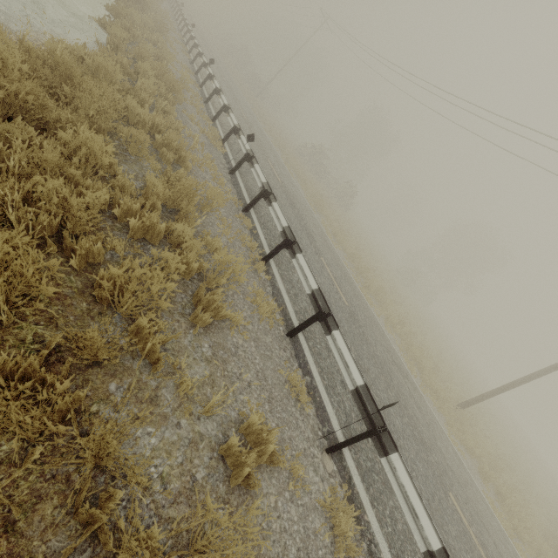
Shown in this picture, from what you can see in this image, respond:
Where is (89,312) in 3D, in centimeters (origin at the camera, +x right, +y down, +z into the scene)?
(-197, 35, 289)

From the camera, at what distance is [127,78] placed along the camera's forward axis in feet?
24.6

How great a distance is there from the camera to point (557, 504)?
739 inches

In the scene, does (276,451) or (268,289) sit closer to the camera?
(276,451)

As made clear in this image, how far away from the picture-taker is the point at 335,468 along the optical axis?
4152 millimetres

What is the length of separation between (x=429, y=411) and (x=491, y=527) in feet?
9.81

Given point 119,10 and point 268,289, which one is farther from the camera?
point 119,10

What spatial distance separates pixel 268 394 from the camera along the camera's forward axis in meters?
4.07

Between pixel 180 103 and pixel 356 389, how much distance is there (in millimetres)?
10446

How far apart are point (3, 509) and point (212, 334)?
2419 millimetres

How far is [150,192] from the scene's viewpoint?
14.8 ft

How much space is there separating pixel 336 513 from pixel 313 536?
44 centimetres

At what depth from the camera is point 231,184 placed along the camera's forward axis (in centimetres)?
854

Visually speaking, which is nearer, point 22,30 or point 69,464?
point 69,464

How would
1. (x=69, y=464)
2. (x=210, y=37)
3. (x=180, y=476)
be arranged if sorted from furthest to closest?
(x=210, y=37) → (x=180, y=476) → (x=69, y=464)

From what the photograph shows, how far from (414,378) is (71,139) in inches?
504

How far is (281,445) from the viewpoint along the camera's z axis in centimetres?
367

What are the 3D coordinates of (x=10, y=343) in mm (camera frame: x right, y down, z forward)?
(-2228, 538, 2311)

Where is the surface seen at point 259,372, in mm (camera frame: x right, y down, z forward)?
(-297, 1417, 4219)

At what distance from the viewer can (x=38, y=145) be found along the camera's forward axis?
11.1ft

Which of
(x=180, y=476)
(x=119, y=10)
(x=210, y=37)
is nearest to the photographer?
(x=180, y=476)

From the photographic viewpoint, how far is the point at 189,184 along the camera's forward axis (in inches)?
188
